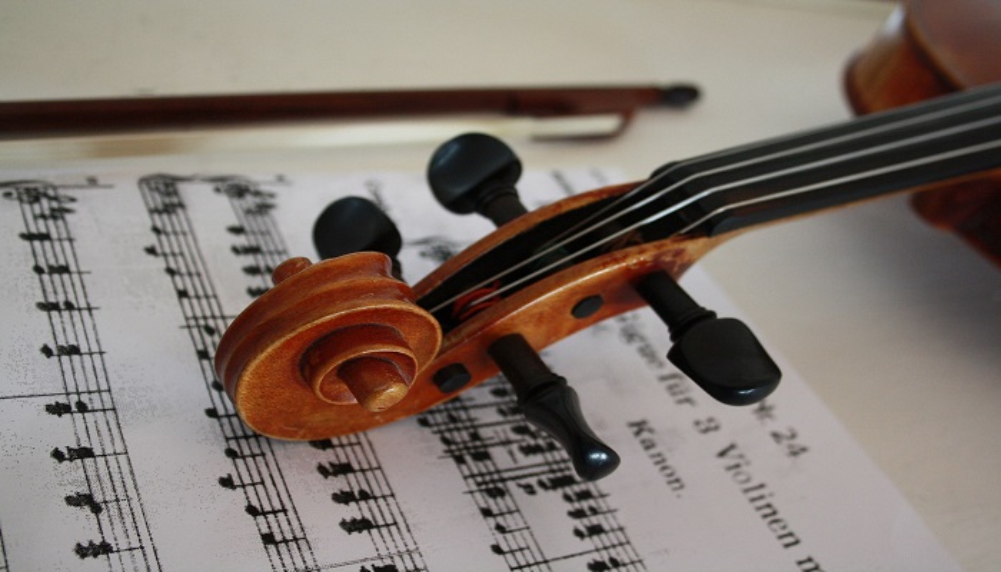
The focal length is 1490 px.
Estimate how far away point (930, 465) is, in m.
0.437
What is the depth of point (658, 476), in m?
0.402
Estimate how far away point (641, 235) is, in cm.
39.7
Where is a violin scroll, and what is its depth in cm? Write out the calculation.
Position in the image: (325, 346)
Edges: (230, 395), (413, 303)
Apparent span = √((413 - 230)² + (395 - 303)²) = 205 px
Physical span ≈ 4.6 cm
Depth = focal length · physical span / apparent span = 1490 · 4.6 / 205 = 33.4 cm
